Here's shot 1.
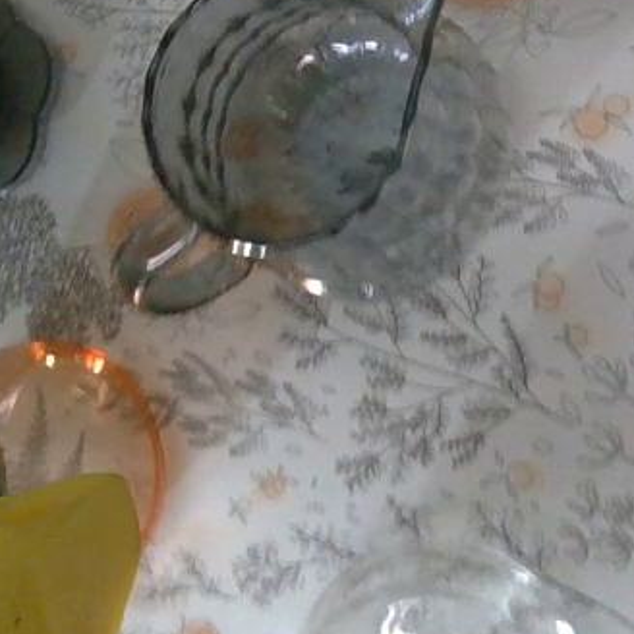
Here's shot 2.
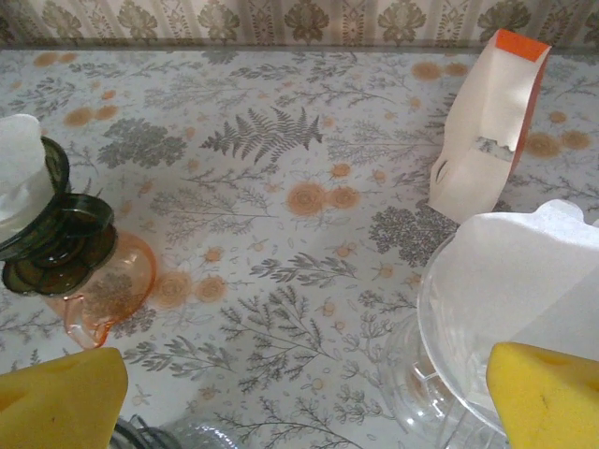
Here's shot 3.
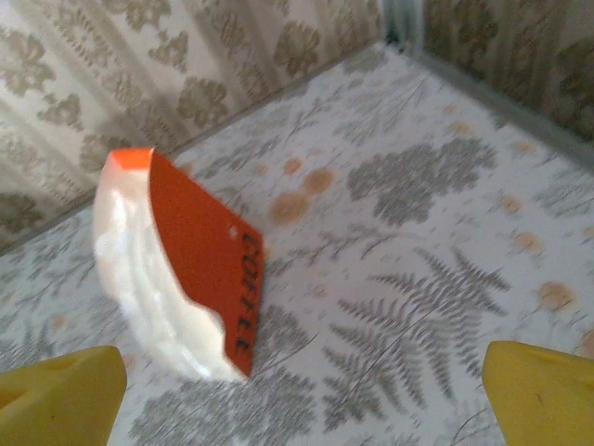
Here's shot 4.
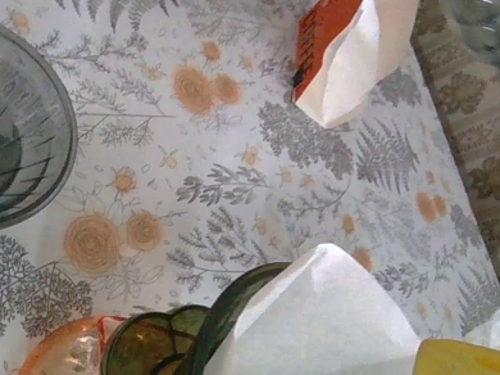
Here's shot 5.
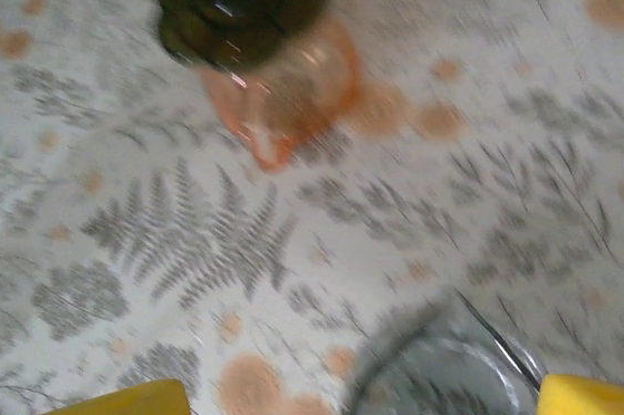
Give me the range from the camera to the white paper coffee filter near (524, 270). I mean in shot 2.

about 7.3 inches

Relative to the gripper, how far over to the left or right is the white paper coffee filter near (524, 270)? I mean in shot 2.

4.4 inches right

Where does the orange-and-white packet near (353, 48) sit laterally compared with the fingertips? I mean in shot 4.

6.2 inches right

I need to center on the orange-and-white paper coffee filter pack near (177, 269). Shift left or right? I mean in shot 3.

left

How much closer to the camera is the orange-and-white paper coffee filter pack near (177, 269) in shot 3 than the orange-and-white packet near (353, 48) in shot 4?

10.1 inches

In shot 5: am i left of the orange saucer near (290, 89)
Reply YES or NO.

NO

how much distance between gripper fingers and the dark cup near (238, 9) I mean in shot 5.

about 7.6 inches

